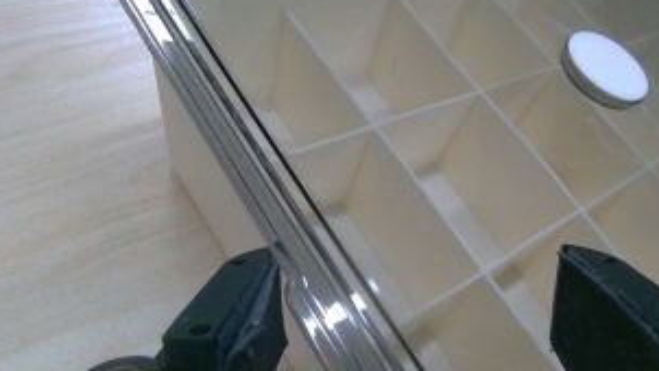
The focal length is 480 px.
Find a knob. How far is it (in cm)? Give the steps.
Pixel: (605, 66)
Opposite edges: (565, 41), (642, 99)
Span in pixels = sqrt((642 - 565)^2 + (99 - 41)^2) = 96 px
Actual span ≈ 3.5 cm
Distance = focal length * actual span / span in pixels = 480 * 3.5 / 96 = 17.5 cm
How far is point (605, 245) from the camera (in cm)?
18.0
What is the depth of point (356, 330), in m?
0.086
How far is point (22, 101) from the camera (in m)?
0.182
